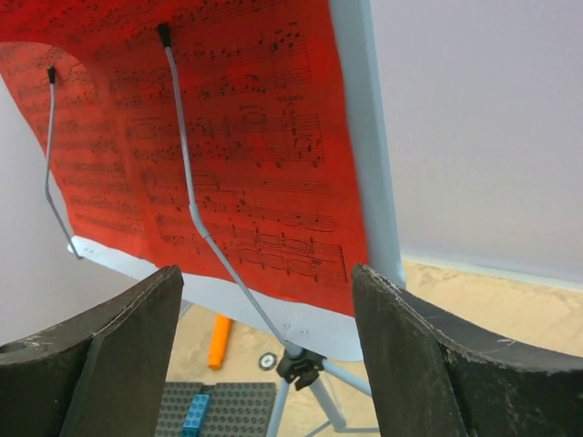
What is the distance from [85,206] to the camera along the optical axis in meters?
0.393

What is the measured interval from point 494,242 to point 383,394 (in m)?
0.750

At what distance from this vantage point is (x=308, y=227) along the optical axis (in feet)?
0.713

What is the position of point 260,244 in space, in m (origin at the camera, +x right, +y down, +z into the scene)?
(-0.020, 0.016, 0.248)

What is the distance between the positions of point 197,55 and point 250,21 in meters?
0.042

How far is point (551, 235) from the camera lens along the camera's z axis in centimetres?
69.8

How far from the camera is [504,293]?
0.737 m

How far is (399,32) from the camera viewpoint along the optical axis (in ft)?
2.053

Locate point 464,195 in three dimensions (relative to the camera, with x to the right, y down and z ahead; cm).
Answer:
(31.6, -4.3, 74.5)

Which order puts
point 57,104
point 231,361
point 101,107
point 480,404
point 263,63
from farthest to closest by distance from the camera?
point 231,361 > point 57,104 > point 101,107 > point 263,63 > point 480,404

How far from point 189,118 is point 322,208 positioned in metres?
0.098

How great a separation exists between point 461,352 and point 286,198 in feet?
0.503

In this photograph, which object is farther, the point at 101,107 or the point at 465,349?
the point at 101,107

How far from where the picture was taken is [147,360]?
106 millimetres

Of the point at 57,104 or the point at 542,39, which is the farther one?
the point at 542,39

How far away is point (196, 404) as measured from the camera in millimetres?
730

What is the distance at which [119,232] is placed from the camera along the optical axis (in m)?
0.369

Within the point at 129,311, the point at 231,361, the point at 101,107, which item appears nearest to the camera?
the point at 129,311

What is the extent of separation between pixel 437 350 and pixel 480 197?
72.0 cm

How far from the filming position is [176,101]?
0.227 m

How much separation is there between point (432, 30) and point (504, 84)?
0.131m

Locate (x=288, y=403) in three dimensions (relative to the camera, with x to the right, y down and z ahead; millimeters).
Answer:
(-7, 333, 705)

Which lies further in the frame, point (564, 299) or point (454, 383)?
point (564, 299)
